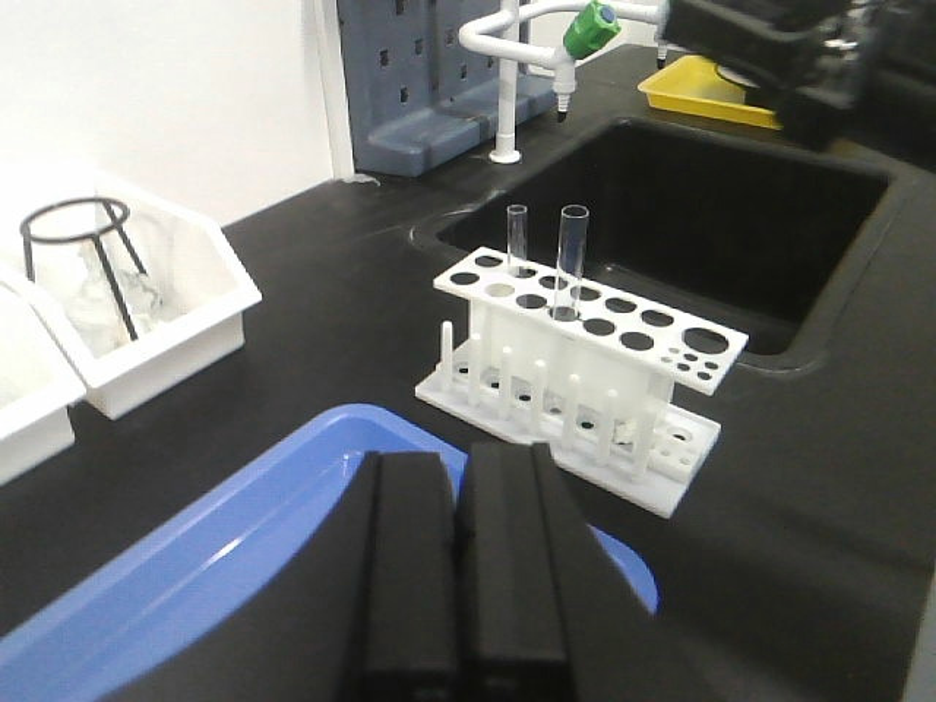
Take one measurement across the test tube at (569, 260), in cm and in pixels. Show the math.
Real size ≈ 8.4 cm
Endpoints: (563, 321), (576, 204)
Size in pixels = sqrt((576 - 563)^2 + (321 - 204)^2) = 118 px
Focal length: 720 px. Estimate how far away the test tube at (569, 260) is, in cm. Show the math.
Distance from the camera = focal length * real size / size in pixels = 720 * 8.4 / 118 = 51.3 cm
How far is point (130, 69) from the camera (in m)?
0.706
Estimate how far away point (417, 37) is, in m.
0.971
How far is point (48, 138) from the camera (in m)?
0.665
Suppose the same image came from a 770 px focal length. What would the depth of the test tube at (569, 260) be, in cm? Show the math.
Distance from the camera = focal length * real size / size in pixels = 770 * 8.4 / 118 = 54.8 cm
